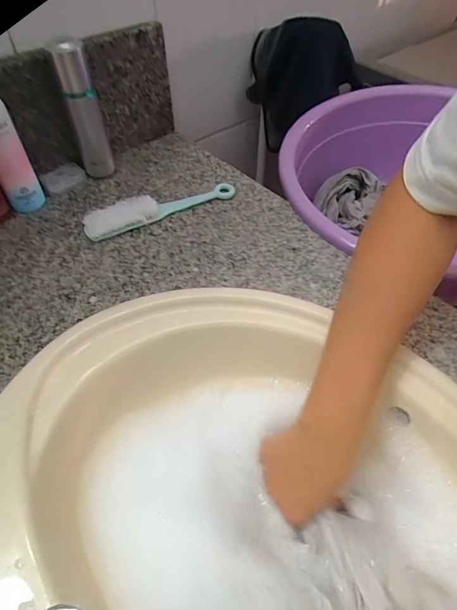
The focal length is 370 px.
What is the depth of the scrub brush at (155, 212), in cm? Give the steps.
Edges: (83, 231), (231, 184)
Actual size parallel to the image plane ~ 20.7 cm
Size in pixels = sqrt((231 - 83)**2 + (231 - 184)**2) = 155 px
Depth = focal length * actual size / size in pixels = 370 * 20.7 / 155 = 49.4 cm
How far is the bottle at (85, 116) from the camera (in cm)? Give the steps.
Edges: (62, 36), (105, 177)
Actual size parallel to the image plane ~ 19.5 cm
Size in pixels = sqrt((105 - 62)**2 + (177 - 36)**2) = 147 px
Depth = focal length * actual size / size in pixels = 370 * 19.5 / 147 = 49.1 cm
